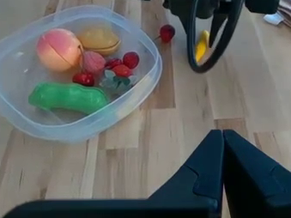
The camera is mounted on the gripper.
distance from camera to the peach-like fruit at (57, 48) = 0.336 m
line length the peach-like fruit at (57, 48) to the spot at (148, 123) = 0.133 m
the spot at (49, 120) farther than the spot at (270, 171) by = 0.266 m
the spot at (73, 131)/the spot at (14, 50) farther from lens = the spot at (14, 50)
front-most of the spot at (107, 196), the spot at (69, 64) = the spot at (107, 196)
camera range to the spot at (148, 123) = 0.327 m
